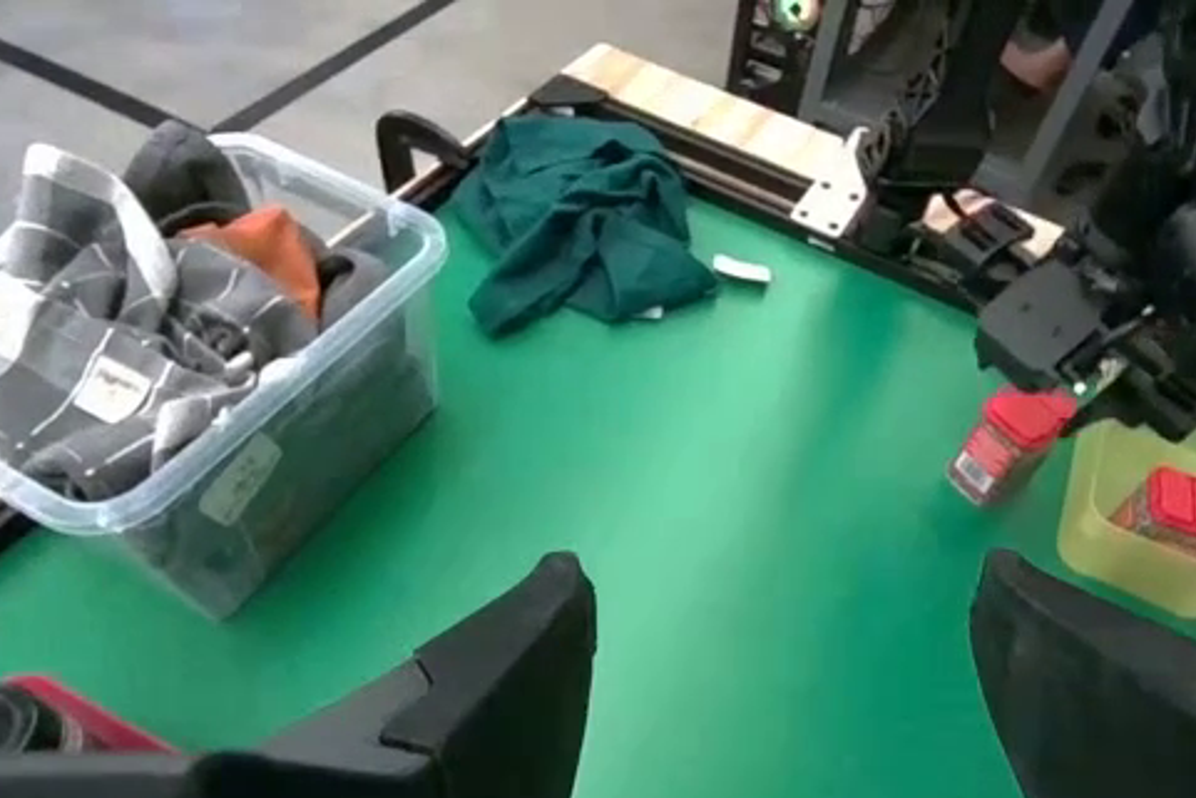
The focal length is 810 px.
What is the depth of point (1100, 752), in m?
0.076
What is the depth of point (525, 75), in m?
2.408
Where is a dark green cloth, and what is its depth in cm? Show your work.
Pixel: (575, 197)
Edges: (479, 233), (685, 200)
Apparent size = √((685 - 479)² + (233 - 200)²) = 209 px
Physical size ≈ 18.3 cm
Depth = focal length × physical size / apparent size = 810 × 18.3 / 209 = 70.9 cm
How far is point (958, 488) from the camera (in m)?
0.609
